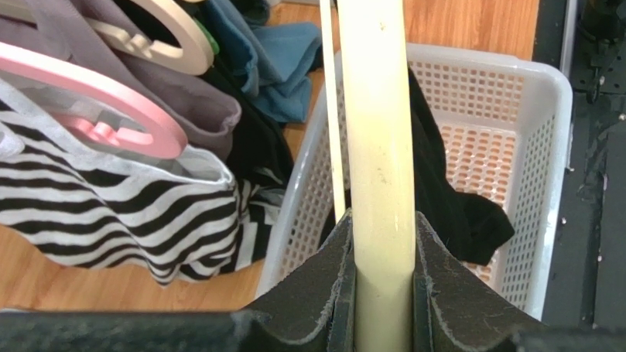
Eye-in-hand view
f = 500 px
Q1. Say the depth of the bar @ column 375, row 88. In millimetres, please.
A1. roughly 103 mm

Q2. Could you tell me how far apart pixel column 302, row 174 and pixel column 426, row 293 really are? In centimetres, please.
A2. roughly 44.9 cm

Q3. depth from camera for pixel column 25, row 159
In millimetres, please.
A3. roughly 387 mm

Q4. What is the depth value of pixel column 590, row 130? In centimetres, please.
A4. roughly 56.1 cm

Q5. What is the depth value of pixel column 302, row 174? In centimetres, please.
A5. roughly 53.5 cm

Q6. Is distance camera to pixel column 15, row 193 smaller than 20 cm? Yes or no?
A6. no

